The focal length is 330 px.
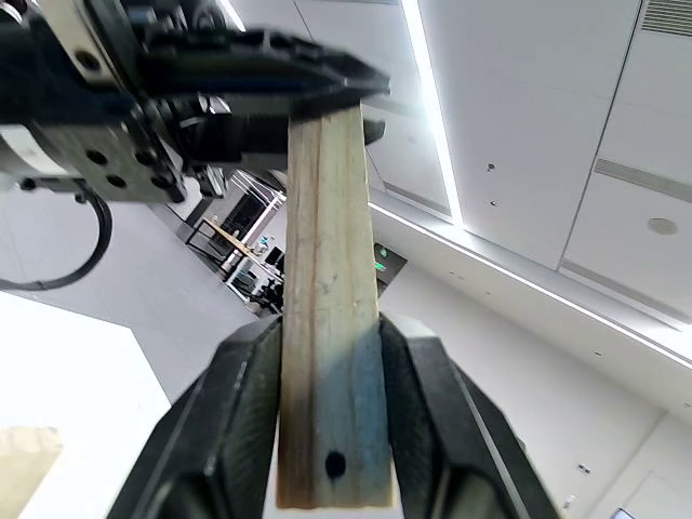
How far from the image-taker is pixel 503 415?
0.198 feet

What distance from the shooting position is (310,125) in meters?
0.124

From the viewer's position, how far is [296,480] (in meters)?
0.080

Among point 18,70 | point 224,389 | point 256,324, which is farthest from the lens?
point 18,70

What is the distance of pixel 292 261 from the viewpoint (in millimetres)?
103

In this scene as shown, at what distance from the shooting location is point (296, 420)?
8.4cm

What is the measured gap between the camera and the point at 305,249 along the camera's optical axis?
0.344 ft

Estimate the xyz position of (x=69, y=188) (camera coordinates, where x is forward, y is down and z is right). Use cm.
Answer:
(15.8, -4.7, -13.2)

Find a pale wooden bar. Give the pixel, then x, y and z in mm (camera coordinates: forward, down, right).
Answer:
[324,249], at (105, -11, -6)

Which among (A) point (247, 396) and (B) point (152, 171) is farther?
(B) point (152, 171)

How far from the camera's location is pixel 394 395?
7.9cm

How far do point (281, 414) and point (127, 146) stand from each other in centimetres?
11.8

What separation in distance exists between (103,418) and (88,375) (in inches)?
3.51

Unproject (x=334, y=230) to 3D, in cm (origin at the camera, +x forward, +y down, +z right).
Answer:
(10.7, -1.8, -0.3)

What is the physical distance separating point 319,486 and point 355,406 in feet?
0.066

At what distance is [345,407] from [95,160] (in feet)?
0.461

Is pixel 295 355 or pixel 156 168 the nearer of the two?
pixel 295 355

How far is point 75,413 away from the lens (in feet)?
1.480
